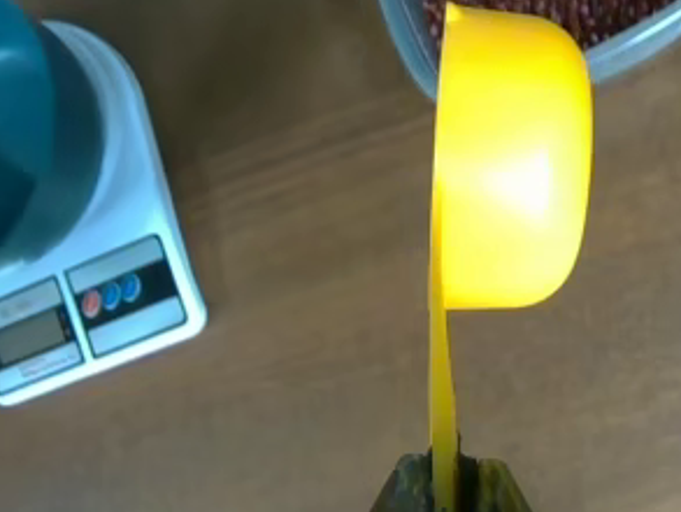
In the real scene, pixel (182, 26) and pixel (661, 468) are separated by 38 cm, point to point.
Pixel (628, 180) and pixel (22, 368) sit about 38 cm from each other.
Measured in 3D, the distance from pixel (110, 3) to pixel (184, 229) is 16 cm.
